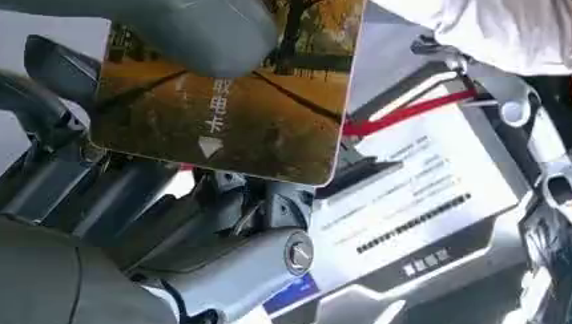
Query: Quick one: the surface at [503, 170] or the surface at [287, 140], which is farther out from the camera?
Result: The surface at [503, 170]
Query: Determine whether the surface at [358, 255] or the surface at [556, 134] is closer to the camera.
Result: The surface at [556, 134]
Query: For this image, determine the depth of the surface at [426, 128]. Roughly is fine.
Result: 19 ft
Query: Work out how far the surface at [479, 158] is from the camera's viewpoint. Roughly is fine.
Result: 19 ft
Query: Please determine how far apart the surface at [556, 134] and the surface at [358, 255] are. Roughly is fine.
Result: 13 ft
